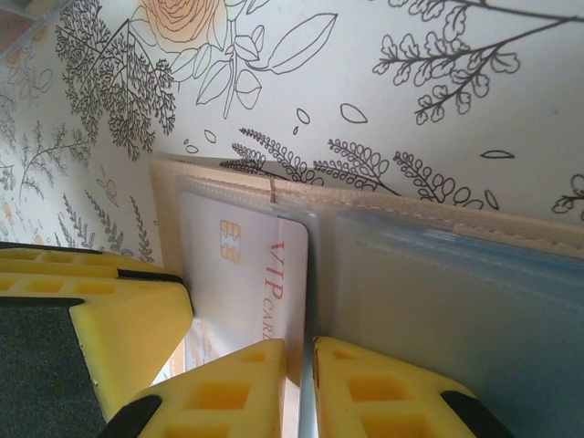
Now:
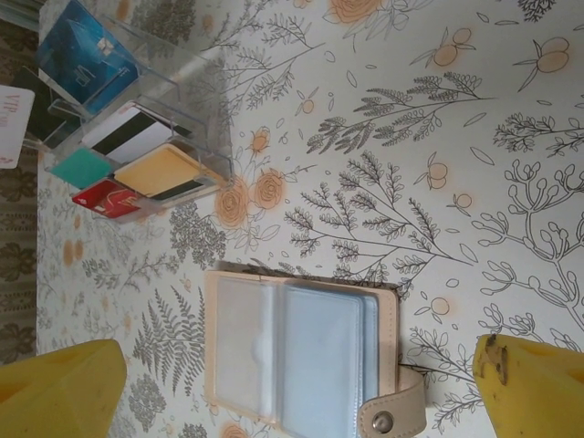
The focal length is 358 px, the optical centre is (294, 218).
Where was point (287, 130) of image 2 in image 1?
out of view
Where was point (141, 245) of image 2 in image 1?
[27, 111]
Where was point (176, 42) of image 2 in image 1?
out of view
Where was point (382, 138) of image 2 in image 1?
out of view
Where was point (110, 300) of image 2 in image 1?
[12, 208]
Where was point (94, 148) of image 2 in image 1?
out of view
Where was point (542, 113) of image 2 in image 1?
out of view
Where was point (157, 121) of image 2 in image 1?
out of view
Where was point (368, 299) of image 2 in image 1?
out of view
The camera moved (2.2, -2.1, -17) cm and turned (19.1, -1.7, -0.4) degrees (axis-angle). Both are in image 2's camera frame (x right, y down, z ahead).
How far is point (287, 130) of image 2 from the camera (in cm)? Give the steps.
In image 1: out of view, so can't triangulate
Depth: about 25.0 cm
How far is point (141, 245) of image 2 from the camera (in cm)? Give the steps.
In image 1: (27, 111)
Lens distortion: small
Without the rotation = (27, 111) rotated by (-19.1, 1.7, 0.4) degrees = (54, 233)
Parallax in x = 54 - 141 = -87 px
Pixels from centre = 54 - 294 = -240 px
Depth = (focal length * move right - pixels from centre * move ahead) / parallax = (358 * 2.2 - (-240) * (-17)) / (-87) = (787.6 - 4080) / (-87) = -3292.4 / (-87) = 37.8 cm
